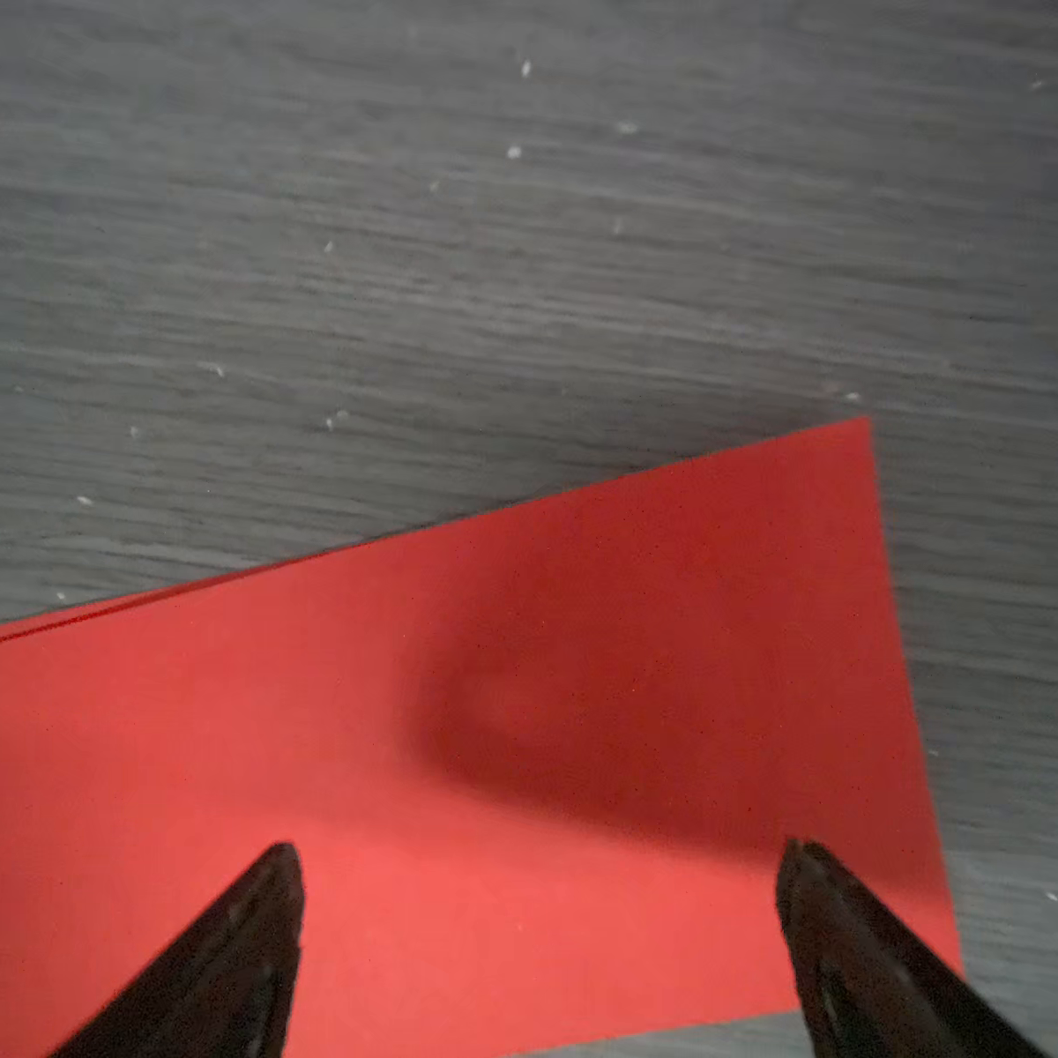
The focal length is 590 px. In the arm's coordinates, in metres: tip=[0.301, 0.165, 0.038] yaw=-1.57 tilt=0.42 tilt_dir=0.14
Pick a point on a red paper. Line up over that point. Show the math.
Red paper: at (540, 711)
Going straight down, the gripper lands at: (571, 790)
Offset right in the picture ≈ -0.006 m
Offset up in the picture ≈ 0.016 m
Picture right, in the arm's axes = (cos(yaw), sin(yaw)) = (cos(-1.57), sin(-1.57)) = (0.001, -1.000)
Picture up, in the arm's axes = (-sin(yaw), cos(yaw)) = (1.000, 0.001)
Move = offset right × picture right + offset up × picture up = -0.006 × (0.001, -1.000) + 0.016 × (1.000, 0.001) = (0.016, 0.006) m
Target = tip + move = (0.301, 0.165) + (0.016, 0.006) = (0.317, 0.171) m
Length of the move = √(0.016² + 0.006²) = 0.017 m
Lined up to begin with (within 0.02 m)? 0.017 < 0.02, so yes
